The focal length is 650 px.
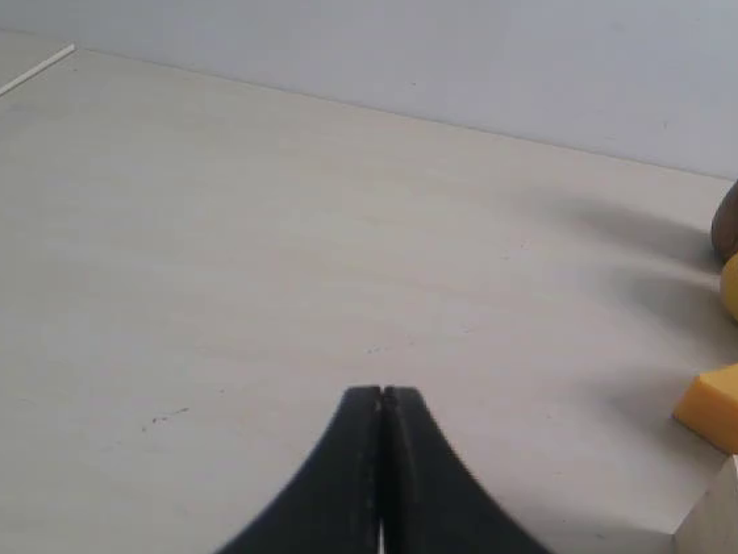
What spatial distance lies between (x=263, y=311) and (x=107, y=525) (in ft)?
0.500

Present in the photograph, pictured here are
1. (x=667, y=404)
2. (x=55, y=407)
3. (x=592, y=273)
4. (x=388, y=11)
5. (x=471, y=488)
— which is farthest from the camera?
(x=388, y=11)

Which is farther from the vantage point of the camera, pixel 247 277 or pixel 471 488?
pixel 247 277

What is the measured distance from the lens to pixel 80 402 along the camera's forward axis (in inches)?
12.90

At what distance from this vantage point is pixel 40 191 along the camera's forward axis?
0.469 metres

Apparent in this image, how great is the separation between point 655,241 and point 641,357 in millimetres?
162

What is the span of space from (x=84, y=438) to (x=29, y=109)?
0.372 m

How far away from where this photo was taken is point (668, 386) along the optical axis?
389 mm

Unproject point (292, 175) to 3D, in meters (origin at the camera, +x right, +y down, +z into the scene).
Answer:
(-0.063, -0.084, 0.537)

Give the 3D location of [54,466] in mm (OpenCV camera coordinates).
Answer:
(-141, 85, 298)

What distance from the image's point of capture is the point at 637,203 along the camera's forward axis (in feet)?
1.922

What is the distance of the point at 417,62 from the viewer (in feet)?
2.118

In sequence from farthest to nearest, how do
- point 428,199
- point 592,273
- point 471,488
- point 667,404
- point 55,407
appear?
point 428,199 > point 592,273 > point 667,404 > point 55,407 > point 471,488

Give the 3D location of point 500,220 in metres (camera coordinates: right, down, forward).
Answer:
(0.107, -0.046, 0.525)

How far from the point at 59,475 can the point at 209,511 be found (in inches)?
2.72

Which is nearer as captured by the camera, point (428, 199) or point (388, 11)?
point (428, 199)

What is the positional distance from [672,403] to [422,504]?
0.346m

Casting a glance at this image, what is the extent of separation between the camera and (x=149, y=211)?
0.467 m

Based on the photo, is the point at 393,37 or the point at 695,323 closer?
the point at 695,323

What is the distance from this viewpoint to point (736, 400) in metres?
0.334

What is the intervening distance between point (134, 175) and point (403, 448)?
1.513 feet

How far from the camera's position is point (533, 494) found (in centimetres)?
31.3

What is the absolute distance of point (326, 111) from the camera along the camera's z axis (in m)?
0.655
